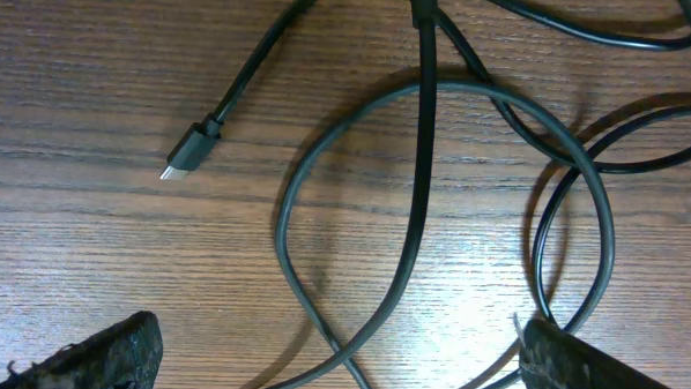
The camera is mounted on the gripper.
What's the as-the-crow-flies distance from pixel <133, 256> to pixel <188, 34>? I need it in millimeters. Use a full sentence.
The vector from pixel <133, 256> to pixel <188, 34> has a length of 83 mm.
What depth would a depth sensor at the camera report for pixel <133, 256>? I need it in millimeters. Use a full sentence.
Judging by eye, pixel <133, 256> is 139 mm from the camera.
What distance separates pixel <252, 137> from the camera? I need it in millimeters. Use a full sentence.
The camera's distance to pixel <252, 137> comes out to 128 mm.
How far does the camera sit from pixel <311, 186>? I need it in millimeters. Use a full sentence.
From the viewpoint of this photo, pixel <311, 186> is 134 mm away.
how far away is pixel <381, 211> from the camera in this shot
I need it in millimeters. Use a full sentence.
Along the camera's viewing axis, pixel <381, 211> is 137 mm out.
